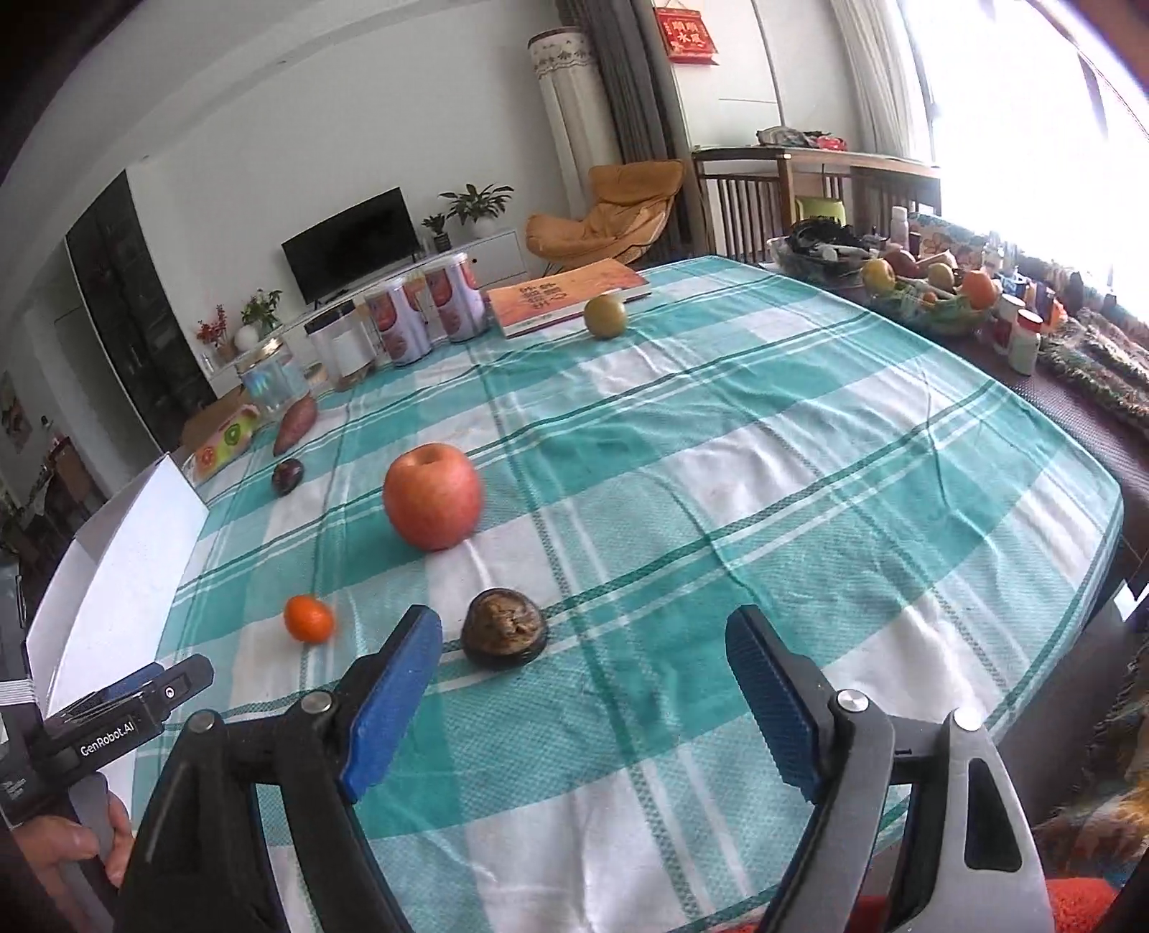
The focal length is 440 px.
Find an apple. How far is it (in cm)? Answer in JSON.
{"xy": [432, 490], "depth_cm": 25.6}
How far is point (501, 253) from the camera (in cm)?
249.9
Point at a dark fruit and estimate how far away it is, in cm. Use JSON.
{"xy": [289, 471], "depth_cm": 39.1}
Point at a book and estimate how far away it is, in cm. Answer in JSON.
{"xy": [540, 303], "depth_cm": 54.9}
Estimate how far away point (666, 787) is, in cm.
14.8
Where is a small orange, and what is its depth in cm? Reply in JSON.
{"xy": [309, 620], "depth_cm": 22.6}
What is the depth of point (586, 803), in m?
0.15
